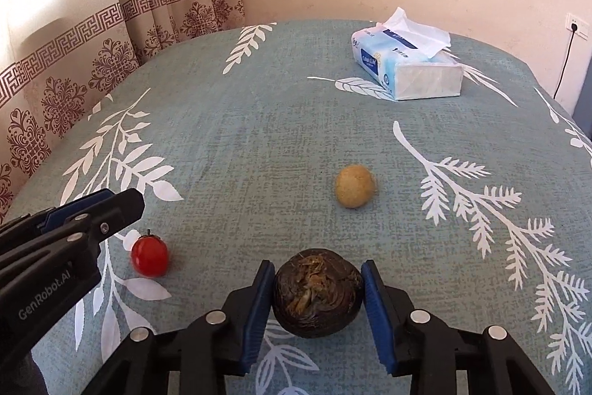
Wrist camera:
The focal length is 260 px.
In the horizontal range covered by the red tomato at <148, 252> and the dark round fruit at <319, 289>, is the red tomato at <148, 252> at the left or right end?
left
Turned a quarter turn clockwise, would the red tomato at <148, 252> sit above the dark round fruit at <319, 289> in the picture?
yes
